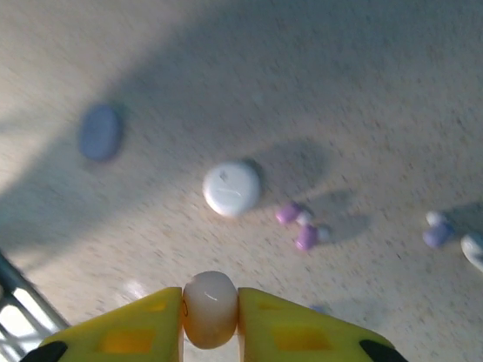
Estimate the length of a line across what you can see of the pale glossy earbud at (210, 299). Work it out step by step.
True size ≈ 1.9 cm
Edge pixels: (210, 271), (210, 348)
Size in pixels = 348 − 271 = 77 px
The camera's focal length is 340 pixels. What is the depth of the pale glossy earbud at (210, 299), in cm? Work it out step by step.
Distance = focal length × true size / size in pixels = 340 × 1.9 / 77 = 8.4 cm
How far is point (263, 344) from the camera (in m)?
0.062
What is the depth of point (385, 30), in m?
0.306
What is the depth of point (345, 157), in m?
0.289
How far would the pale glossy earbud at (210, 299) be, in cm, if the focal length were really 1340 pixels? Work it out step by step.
Distance = focal length × true size / size in pixels = 1340 × 1.9 / 77 = 33.1 cm
